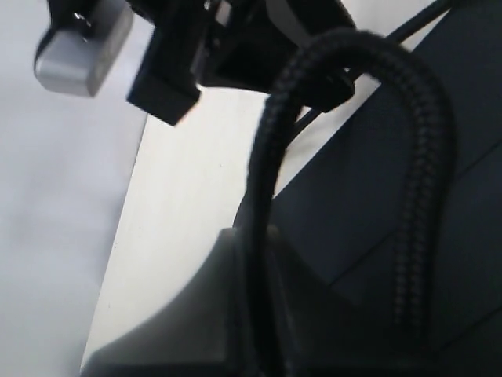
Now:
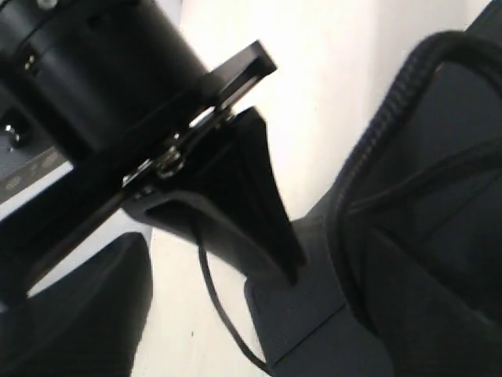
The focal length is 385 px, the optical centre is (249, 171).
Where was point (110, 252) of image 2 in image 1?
on the gripper
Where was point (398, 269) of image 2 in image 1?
on the gripper
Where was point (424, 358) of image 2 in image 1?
on the gripper
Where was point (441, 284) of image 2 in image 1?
on the gripper
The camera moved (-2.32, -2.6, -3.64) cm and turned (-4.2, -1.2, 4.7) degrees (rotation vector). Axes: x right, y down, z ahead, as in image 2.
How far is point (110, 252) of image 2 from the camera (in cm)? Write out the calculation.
In image 1: it moves with the camera, so can't triangulate
Estimated depth ≈ 10.1 cm
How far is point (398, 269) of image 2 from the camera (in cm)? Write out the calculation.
In image 1: it moves with the camera, so can't triangulate
Estimated depth ≈ 9.3 cm
